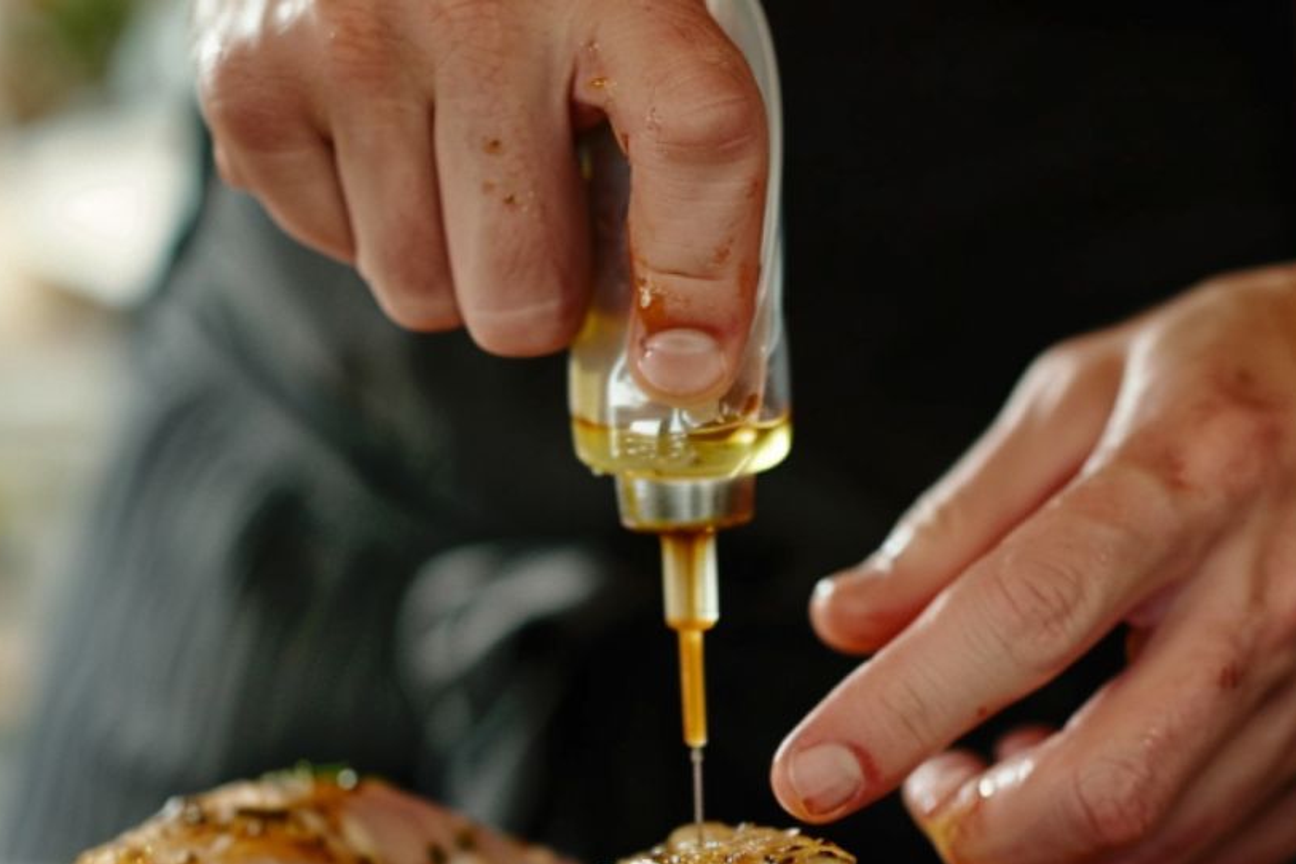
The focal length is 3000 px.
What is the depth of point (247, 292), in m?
0.947
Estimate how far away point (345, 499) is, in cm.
94.5
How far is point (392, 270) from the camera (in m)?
0.670
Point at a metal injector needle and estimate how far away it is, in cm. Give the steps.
Pixel: (692, 640)
Endpoints: (687, 533), (703, 845)
Size in pixels = √((703 - 687)² + (845 - 533)²) = 312 px
Real size ≈ 6.9 cm
Depth = focal length · real size / size in pixels = 3000 · 6.9 / 312 = 66.3 cm
